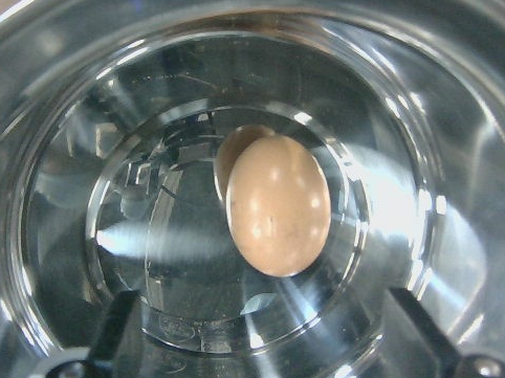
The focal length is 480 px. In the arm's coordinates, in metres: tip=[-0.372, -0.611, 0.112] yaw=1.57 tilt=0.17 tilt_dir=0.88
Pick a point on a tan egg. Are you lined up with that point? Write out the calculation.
Tan egg: at (279, 205)
Where the gripper would land: (240, 254)
Error right in the picture ≈ 0.015 m
Error up in the picture ≈ 0.021 m
Picture right, in the arm's axes = (cos(yaw), sin(yaw)) = (cos(1.57), sin(1.57)) = (0.001, 1.000)
Picture up, in the arm's axes = (-sin(yaw), cos(yaw)) = (-1.000, 0.001)
Move = error right * picture right + error up * picture up = 0.015 * (0.001, 1.000) + 0.021 * (-1.000, 0.001) = (-0.021, 0.015) m
Goal = tip + move = (-0.372, -0.611) + (-0.021, 0.015) = (-0.393, -0.596) m
Length of the move = sqrt((-0.021)^2 + 0.015^2) = 0.026 m
Lined up (within 0.02 m)? 0.026 >= 0.02, so no
